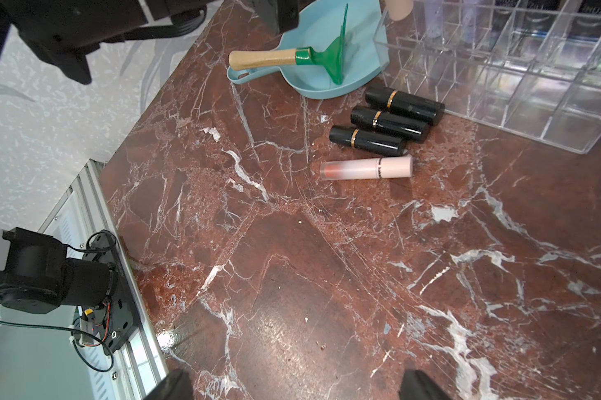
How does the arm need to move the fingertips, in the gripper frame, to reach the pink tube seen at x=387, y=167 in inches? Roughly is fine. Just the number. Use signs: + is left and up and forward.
(-3, +1, +8)
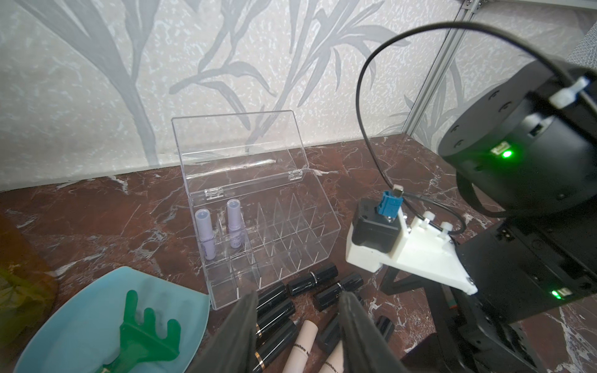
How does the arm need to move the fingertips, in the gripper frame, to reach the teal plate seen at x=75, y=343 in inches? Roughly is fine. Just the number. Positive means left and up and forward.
(+9, -5, +2)
